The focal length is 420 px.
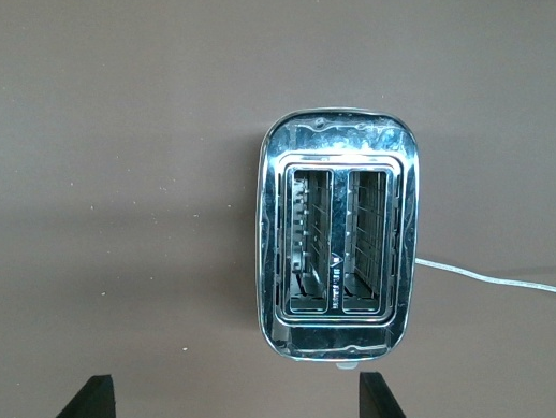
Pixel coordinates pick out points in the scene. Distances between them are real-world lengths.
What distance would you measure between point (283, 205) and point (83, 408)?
0.286m

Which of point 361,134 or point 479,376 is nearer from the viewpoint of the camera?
point 361,134

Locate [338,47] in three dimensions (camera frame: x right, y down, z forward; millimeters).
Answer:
(79, -210, 554)

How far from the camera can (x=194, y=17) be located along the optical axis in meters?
0.545

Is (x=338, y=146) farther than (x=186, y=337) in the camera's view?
No

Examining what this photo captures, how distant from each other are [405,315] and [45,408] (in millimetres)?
537

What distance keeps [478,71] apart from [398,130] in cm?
25.4

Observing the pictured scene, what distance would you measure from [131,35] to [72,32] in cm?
7.7

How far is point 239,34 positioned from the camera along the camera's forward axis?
1.800 feet

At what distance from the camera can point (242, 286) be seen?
581 millimetres

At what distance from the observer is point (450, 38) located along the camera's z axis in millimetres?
558

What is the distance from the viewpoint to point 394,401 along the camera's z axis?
4.93 inches

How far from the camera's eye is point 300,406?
1.975 feet

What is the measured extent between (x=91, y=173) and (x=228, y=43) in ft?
0.824

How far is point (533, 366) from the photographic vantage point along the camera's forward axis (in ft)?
1.993

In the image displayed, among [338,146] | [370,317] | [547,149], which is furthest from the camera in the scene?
[547,149]

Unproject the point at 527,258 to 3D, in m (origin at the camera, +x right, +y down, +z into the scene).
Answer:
(0.352, 0.070, 0.591)

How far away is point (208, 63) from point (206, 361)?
1.357ft

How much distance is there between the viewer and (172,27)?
21.44 inches

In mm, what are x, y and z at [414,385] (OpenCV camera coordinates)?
(202, 260, 604)

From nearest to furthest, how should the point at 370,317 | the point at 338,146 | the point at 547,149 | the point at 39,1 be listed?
the point at 338,146 → the point at 370,317 → the point at 39,1 → the point at 547,149

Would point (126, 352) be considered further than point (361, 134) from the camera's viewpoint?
Yes

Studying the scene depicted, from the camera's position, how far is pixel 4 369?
578 mm
